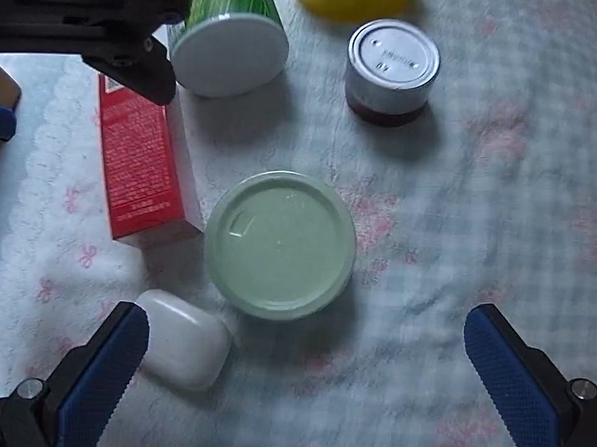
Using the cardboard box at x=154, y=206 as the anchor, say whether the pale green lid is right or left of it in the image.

right

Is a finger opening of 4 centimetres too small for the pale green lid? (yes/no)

Yes

